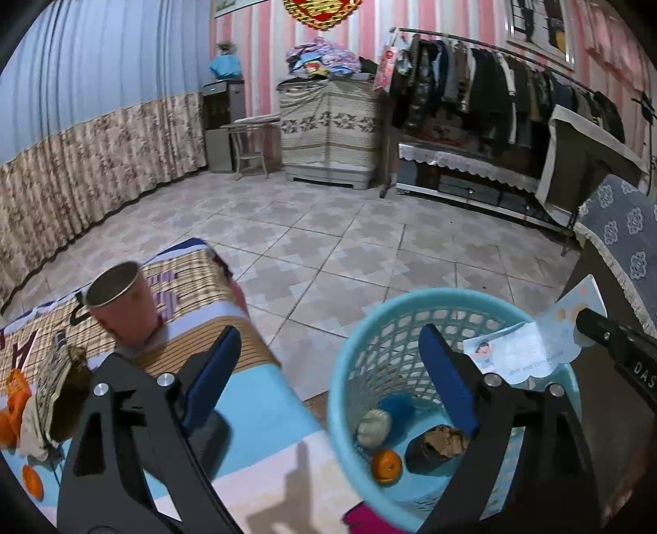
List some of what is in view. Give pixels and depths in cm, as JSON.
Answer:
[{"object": "blue basket", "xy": [341, 382], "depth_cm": 16.8}, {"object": "pale ball", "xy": [374, 427], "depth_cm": 29.1}, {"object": "printed card", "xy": [530, 349], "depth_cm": 15.1}, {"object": "worktop", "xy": [255, 394], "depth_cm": 17.9}, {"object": "pink cup", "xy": [123, 306], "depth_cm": 17.2}]

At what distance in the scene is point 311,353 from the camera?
75.1 cm

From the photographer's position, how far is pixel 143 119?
164.3 centimetres

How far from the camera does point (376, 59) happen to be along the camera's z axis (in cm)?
164.1

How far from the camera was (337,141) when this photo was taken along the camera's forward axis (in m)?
1.744

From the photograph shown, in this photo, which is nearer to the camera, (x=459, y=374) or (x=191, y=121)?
(x=459, y=374)

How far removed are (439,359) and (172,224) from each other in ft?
5.887

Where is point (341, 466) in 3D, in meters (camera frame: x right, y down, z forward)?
(0.008, 0.128, 0.121)

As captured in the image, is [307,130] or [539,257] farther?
[307,130]

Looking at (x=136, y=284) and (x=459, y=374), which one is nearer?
(x=459, y=374)

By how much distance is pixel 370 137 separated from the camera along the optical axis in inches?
65.60

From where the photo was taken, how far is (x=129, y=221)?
1571 mm

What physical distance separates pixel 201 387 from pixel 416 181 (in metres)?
1.977

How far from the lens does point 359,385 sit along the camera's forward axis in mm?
218

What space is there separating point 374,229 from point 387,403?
3.803ft

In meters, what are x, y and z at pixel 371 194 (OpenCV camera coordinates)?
(0.326, -0.502, 1.844)

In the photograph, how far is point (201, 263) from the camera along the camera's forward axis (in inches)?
12.92

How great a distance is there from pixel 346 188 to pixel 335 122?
53.4 centimetres
